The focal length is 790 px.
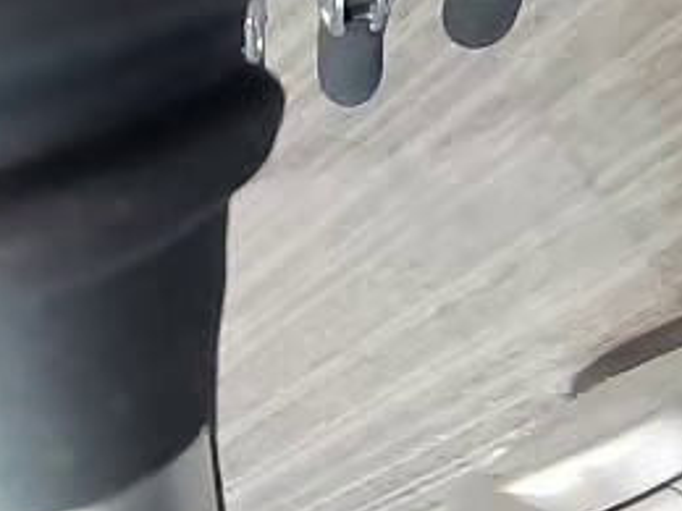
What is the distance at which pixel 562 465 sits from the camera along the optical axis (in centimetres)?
31.0

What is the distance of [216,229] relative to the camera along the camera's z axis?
0.066 m

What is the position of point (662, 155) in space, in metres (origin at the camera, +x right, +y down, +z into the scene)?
(0.202, -0.065, 0.589)

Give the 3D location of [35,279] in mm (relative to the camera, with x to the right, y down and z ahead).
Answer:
(-21, 2, 53)

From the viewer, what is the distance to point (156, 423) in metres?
0.066

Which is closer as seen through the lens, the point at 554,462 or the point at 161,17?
the point at 161,17

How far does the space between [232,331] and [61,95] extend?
68.1cm

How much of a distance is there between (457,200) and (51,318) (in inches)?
23.46

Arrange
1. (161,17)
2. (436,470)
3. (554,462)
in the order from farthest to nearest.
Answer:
1. (436,470)
2. (554,462)
3. (161,17)

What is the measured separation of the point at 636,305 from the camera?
596 mm

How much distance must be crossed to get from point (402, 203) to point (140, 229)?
1.979ft

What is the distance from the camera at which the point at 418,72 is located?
648 millimetres

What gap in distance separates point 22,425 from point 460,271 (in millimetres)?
593

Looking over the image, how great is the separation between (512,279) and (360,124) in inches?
6.60

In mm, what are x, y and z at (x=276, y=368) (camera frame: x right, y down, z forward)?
(-56, 99, 704)

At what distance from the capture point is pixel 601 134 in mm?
601

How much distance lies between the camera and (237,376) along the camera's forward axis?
72.3 centimetres

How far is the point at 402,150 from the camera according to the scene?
654 millimetres

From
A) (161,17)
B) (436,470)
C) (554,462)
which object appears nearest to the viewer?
(161,17)

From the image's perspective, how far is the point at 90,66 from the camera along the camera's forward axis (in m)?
0.051
